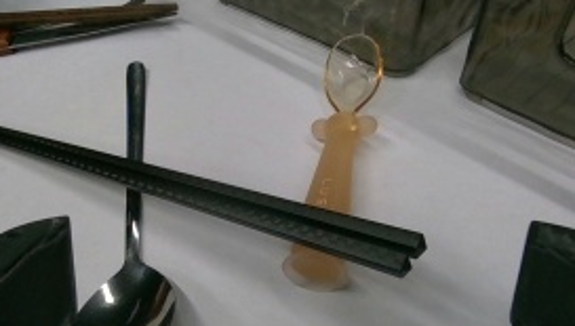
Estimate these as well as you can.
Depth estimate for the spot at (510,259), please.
The depth of the spot at (510,259) is 16 cm.

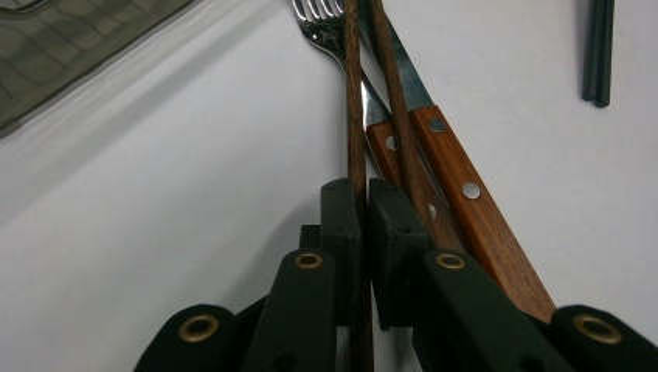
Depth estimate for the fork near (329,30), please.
The depth of the fork near (329,30) is 15 cm.

